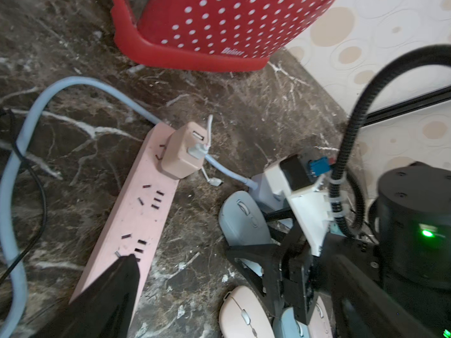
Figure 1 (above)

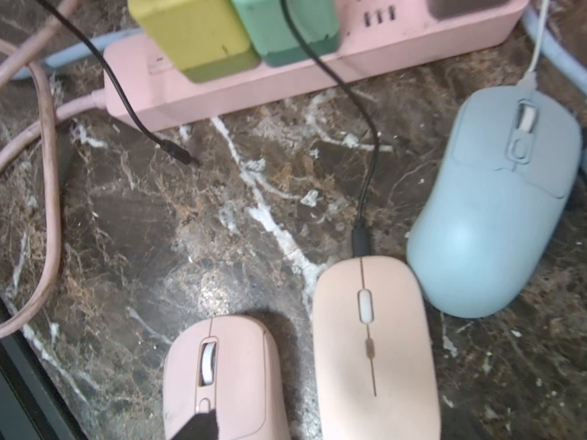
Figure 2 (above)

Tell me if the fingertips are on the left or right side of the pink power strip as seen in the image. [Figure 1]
right
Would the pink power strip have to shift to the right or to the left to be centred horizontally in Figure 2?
left
